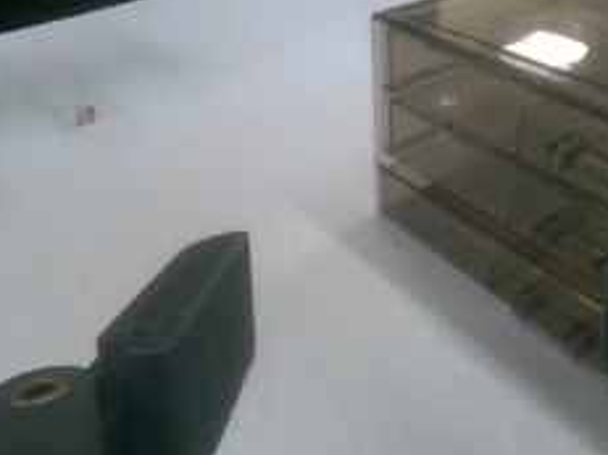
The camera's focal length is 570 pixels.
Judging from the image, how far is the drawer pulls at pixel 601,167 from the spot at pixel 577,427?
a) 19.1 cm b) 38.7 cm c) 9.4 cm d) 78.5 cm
c
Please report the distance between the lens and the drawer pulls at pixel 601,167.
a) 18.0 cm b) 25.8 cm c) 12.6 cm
a
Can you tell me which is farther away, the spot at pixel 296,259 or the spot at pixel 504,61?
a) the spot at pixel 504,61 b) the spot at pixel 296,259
b
